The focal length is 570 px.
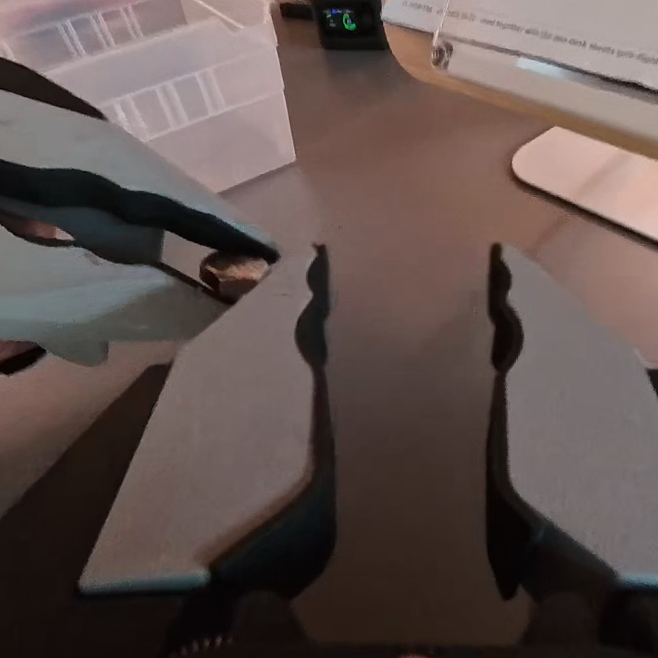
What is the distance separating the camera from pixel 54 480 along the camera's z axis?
0.081 metres

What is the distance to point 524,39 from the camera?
0.718 feet

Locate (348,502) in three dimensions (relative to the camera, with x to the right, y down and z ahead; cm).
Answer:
(0.9, 6.1, 20.7)

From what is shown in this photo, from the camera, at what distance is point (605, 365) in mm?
89

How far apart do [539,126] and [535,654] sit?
369mm

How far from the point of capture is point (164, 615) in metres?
0.064

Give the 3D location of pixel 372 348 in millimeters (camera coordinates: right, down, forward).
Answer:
(22, 8, 254)

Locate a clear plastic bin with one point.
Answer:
[173,78]

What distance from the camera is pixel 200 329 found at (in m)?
0.158

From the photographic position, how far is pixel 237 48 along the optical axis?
0.327 meters

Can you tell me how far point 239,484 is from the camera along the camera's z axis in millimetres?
77

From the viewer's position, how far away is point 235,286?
0.520ft

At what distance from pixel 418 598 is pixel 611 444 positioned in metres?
0.122

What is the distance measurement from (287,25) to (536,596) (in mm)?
647
